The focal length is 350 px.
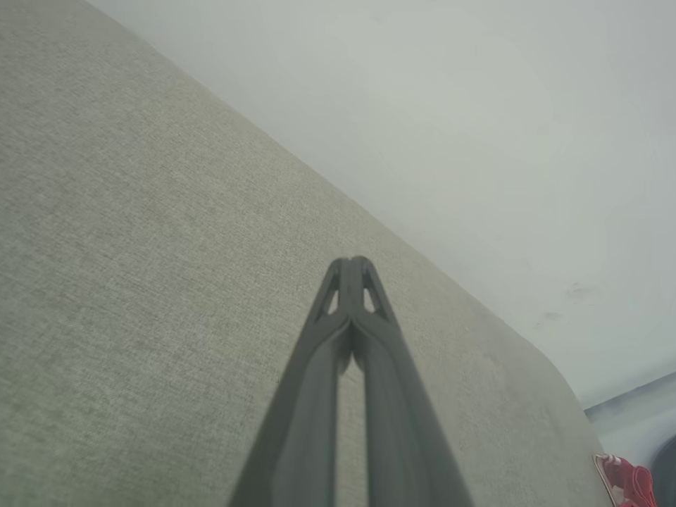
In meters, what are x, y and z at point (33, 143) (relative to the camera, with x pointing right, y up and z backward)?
(-0.179, 0.065, -0.210)

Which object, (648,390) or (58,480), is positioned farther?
(648,390)

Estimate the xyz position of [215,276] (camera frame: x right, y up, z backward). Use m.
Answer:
(-0.079, -0.015, -0.232)

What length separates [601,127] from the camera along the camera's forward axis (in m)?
0.554

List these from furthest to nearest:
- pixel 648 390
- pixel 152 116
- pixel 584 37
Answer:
pixel 648 390 → pixel 584 37 → pixel 152 116

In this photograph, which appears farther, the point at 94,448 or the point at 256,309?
the point at 256,309

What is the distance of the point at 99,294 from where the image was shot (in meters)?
0.183

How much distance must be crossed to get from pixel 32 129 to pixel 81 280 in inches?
4.32

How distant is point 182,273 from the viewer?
8.59 inches

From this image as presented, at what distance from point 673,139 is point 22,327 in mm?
867

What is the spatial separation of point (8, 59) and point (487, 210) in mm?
682

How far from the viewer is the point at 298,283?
0.275 m

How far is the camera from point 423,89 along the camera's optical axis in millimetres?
560

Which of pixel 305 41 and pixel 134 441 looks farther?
pixel 305 41

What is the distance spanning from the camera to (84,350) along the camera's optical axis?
0.165 meters

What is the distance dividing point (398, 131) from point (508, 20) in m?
0.234

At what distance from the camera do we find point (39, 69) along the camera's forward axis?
24.9 cm

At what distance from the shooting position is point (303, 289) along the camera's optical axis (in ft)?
0.900

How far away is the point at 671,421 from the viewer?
850 mm

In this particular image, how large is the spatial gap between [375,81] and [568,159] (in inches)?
14.95

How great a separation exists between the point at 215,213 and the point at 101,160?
78 mm

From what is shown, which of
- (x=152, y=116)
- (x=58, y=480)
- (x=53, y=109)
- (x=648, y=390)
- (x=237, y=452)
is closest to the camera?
(x=58, y=480)

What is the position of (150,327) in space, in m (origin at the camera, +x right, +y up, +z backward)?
(-0.097, -0.038, -0.188)
